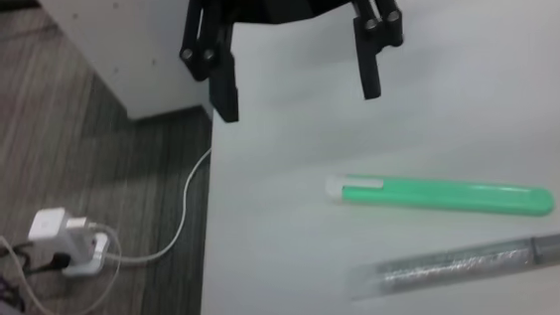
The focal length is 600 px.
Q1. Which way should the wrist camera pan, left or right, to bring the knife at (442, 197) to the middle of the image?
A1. right

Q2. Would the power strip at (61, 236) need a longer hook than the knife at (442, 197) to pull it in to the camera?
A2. yes

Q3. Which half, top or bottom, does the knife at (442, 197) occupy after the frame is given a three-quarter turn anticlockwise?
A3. bottom

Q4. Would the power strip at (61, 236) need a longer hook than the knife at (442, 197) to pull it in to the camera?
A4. yes

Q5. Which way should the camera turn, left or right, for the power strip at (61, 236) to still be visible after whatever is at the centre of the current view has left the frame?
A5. left

